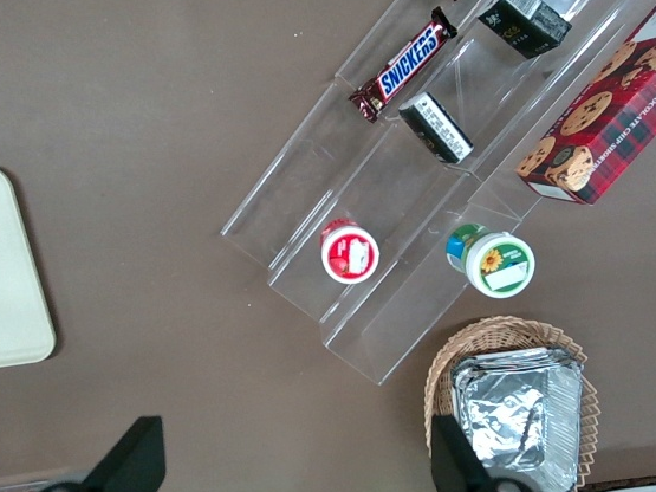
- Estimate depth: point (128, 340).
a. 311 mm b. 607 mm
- b. 607 mm
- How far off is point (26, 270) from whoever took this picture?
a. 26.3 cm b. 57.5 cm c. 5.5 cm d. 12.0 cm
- b. 57.5 cm
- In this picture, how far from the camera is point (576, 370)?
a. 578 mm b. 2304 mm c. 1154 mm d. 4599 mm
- a. 578 mm
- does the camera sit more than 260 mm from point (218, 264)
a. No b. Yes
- b. Yes
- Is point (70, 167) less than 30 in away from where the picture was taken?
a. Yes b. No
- a. Yes
